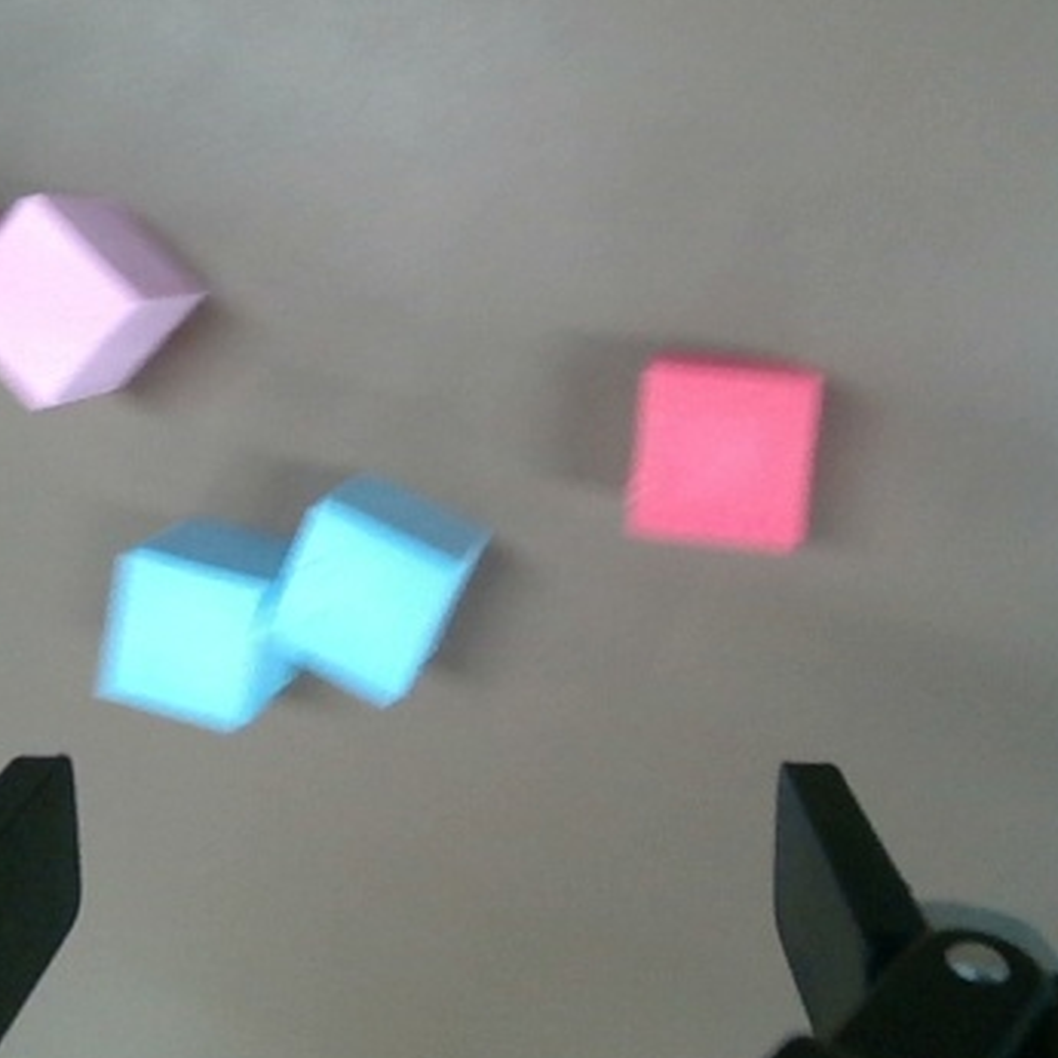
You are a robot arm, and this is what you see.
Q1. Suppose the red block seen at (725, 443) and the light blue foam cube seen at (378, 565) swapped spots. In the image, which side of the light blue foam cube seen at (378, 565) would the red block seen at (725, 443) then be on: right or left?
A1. left

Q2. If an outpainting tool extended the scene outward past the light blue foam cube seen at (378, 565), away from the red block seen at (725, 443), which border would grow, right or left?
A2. left

